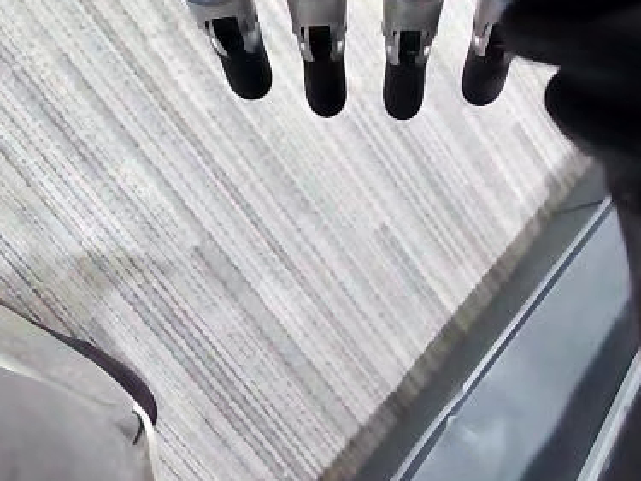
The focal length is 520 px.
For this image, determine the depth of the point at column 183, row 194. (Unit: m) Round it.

0.53 m

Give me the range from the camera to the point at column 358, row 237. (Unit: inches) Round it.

24 in

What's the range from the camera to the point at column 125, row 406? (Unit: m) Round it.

0.47 m

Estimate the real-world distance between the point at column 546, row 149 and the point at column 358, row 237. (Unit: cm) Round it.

38 cm

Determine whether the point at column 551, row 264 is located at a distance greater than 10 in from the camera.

yes

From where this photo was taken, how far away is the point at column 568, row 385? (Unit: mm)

527 mm

